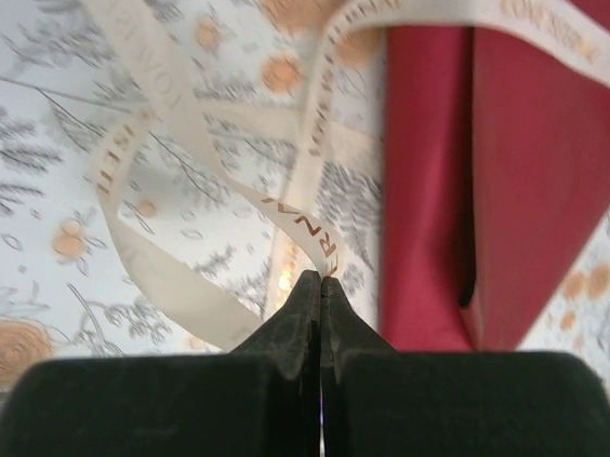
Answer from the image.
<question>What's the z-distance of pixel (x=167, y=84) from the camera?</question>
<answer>That's 22.1cm.</answer>
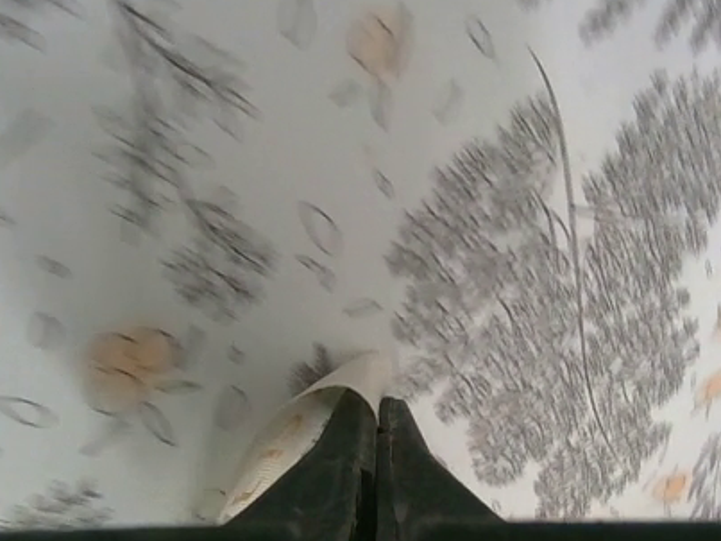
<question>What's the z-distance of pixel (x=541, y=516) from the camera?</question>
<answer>That's 21.4cm.</answer>
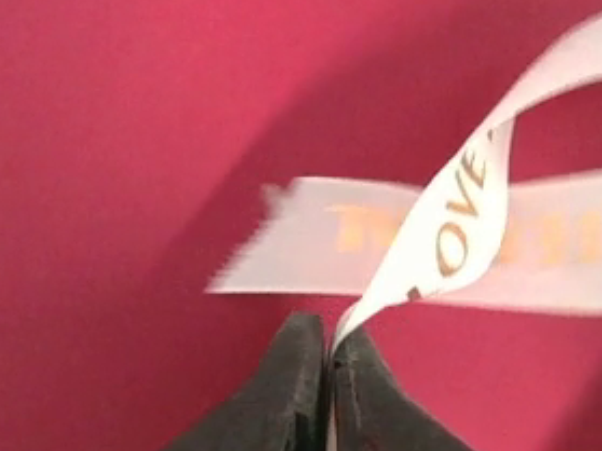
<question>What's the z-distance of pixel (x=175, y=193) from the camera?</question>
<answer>That's 17.4cm.</answer>
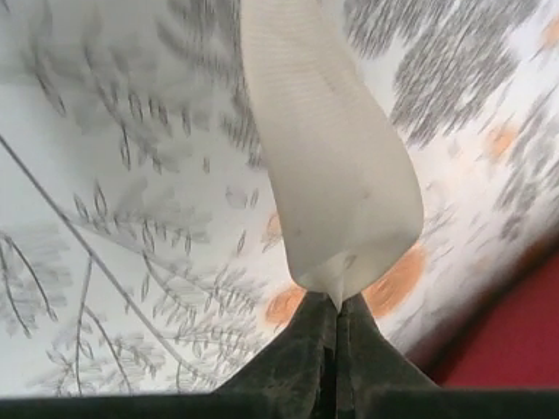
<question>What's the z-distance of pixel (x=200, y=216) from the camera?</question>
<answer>That's 15.0cm.</answer>
